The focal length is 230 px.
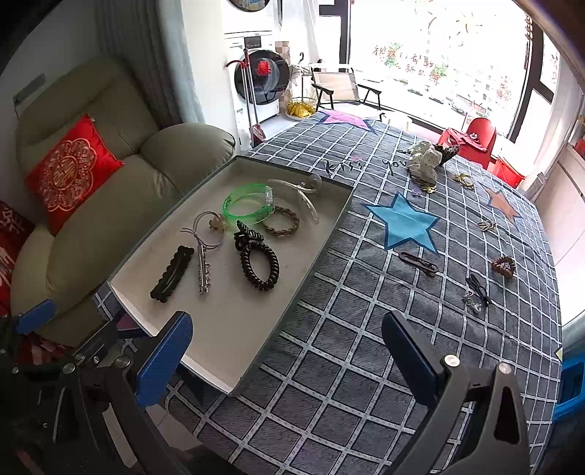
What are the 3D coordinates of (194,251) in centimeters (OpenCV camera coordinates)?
(-11.7, 0.3, 27.1)

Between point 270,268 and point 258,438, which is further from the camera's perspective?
point 270,268

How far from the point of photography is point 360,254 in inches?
10.60

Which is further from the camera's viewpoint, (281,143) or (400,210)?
(281,143)

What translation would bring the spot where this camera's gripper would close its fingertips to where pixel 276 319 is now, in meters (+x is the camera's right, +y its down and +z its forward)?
(-0.011, 0.035, 0.094)

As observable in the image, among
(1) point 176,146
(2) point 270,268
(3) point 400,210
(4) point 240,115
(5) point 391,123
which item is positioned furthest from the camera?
(5) point 391,123

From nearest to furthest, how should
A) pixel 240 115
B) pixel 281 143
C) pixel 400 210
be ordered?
pixel 400 210
pixel 281 143
pixel 240 115

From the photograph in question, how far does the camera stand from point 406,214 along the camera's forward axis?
0.312 m

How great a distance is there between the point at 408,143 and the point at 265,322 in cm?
54.4

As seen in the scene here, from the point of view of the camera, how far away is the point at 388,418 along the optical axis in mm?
155

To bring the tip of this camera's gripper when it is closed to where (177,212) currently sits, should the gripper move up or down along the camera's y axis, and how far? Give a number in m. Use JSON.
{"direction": "up", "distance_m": 0.090}

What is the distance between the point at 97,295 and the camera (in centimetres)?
24.1

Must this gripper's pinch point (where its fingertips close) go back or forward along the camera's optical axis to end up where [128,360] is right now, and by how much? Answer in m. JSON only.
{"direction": "back", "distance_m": 0.066}

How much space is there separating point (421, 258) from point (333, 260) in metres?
0.121

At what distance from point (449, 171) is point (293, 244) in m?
0.426

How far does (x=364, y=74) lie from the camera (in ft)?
5.150

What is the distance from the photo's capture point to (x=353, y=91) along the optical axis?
1.430 metres

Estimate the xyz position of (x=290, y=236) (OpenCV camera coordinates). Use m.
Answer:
(0.005, -0.017, 0.286)

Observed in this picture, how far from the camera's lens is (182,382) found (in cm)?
18.1

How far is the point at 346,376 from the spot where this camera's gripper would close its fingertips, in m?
0.117

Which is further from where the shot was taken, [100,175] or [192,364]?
[100,175]

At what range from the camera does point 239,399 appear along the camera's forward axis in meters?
0.176

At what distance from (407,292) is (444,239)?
4.97 inches

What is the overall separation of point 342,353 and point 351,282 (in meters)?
0.083

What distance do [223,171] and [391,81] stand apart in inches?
84.04

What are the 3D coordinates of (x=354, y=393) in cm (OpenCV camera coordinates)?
(6.5, 13.7, 17.5)

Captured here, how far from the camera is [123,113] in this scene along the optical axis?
68.5 cm
